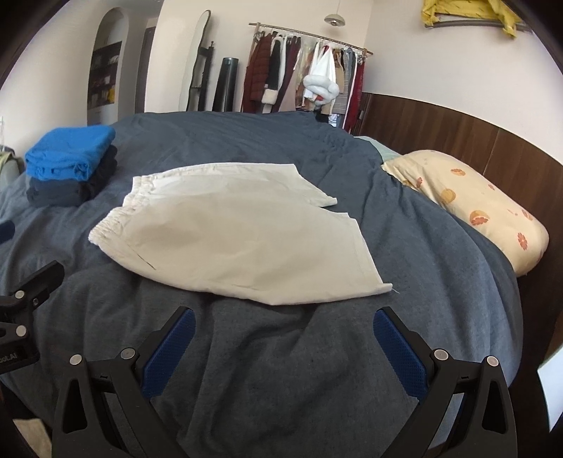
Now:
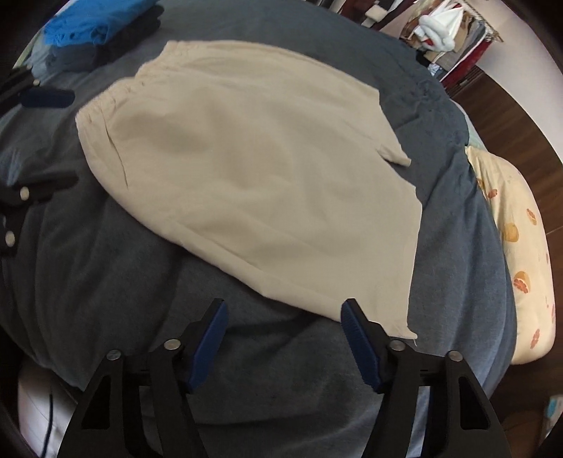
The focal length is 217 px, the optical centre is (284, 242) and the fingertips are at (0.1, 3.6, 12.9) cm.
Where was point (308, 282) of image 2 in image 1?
[297, 288]
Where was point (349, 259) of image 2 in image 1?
[319, 267]
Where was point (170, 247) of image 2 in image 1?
[200, 296]
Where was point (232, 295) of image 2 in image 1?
[252, 310]
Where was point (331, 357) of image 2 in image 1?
[335, 322]
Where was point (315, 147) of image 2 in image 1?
[266, 217]
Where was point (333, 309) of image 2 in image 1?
[322, 296]
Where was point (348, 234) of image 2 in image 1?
[310, 255]
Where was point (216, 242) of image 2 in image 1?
[230, 284]
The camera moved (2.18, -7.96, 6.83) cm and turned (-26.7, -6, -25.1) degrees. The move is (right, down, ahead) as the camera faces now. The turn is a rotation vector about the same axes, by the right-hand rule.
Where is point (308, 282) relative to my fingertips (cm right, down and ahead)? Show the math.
Match in image 1: (297, 288)
Lens distortion: small
Without the rotation = (297, 288) rotated by (26.7, 6, 25.1) degrees = (321, 195)
Disparity in y = 195 - 282 = -87 px
Pixels from centre = 195 - 242 = -47 px
Depth = (focal length * move down - pixels from centre * move ahead) / disparity = (217 * (-7.96) - (-47) * 6.83) / (-87) = (-1727.32 - (-321.01)) / (-87) = -1406.31 / (-87) = 16.2 cm
Right of the camera = (x - centre x) * depth / focal length = (308 - 284) * 16.2 / 217 = 1.8 cm
Down from the camera = (y - centre y) * depth / focal length = (282 - 242) * 16.2 / 217 = 3.0 cm
From the fingertips = (right, down, depth) - fingertips = (1.8, 3.0, 16.2) - (0.1, 3.6, 12.9) = (1.7, -0.6, 3.3) cm
Between the fingers? no
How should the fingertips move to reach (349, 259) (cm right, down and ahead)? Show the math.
Match in image 1: (319, 267)
Lens distortion: small
Without the rotation = (319, 267) rotated by (26.7, 6, 25.1) degrees = (352, 184)
Disparity in y = 184 - 259 = -75 px
Pixels from centre = 184 - 242 = -58 px
Depth = (focal length * move down - pixels from centre * move ahead) / disparity = (217 * (-7.96) - (-58) * 6.83) / (-75) = (-1727.32 - (-396.14)) / (-75) = -1331.18 / (-75) = 17.7 cm
Right of the camera ~ 5.5 cm
Down from the camera ~ 1.5 cm
From the fingertips = (right, down, depth) - fingertips = (5.5, 1.5, 17.7) - (0.1, 3.6, 12.9) = (5.4, -2.1, 4.8) cm
Between the fingers? no
